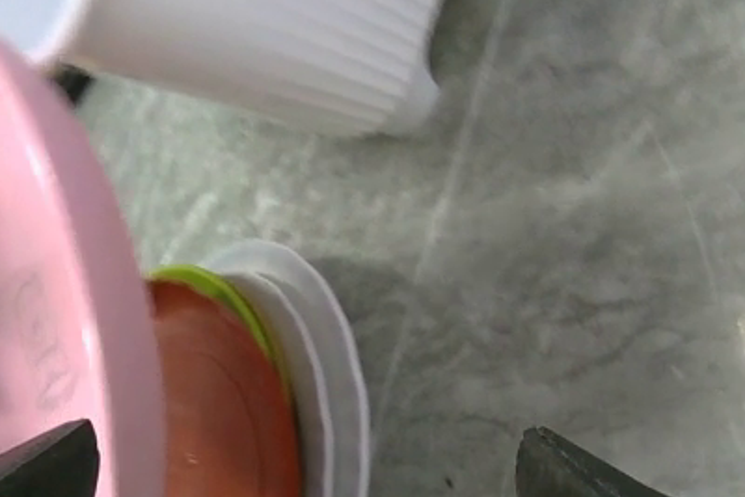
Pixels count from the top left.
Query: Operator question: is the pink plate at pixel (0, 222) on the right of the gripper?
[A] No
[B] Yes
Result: [A] No
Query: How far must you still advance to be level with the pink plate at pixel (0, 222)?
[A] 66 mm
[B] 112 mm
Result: [B] 112 mm
